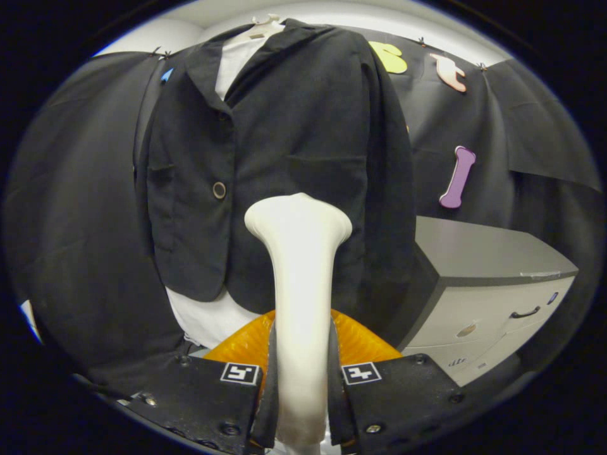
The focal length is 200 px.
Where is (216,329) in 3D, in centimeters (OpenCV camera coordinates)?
(-15.5, 20.6, 29.2)

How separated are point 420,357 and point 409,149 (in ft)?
0.91

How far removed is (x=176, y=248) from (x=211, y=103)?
0.26m

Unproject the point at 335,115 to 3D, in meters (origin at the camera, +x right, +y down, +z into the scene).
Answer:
(0.039, -0.161, 0.216)

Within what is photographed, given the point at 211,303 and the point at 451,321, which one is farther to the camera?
the point at 211,303

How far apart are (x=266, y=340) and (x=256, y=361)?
0.02 m

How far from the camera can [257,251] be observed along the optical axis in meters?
0.26

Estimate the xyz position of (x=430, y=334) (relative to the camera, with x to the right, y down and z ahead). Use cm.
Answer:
(19.5, 18.9, 22.4)

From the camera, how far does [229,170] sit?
0.25m

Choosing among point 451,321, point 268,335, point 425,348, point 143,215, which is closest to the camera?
point 268,335

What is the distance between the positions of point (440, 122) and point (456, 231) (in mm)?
556

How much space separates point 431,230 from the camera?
13.48 inches

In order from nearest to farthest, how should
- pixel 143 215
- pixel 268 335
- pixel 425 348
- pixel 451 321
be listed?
1. pixel 268 335
2. pixel 451 321
3. pixel 425 348
4. pixel 143 215

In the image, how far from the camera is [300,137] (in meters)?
0.22

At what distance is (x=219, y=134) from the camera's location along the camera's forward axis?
0.24 m

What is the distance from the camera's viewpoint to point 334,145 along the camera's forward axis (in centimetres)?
22.2

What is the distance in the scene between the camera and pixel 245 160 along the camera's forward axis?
0.789ft

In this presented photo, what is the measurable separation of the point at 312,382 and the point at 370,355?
3.9 centimetres

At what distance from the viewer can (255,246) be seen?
0.26 m

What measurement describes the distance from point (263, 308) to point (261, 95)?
13.52 inches

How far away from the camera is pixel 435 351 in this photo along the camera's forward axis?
237mm

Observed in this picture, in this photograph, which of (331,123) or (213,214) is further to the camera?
(213,214)

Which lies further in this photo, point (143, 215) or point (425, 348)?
point (143, 215)
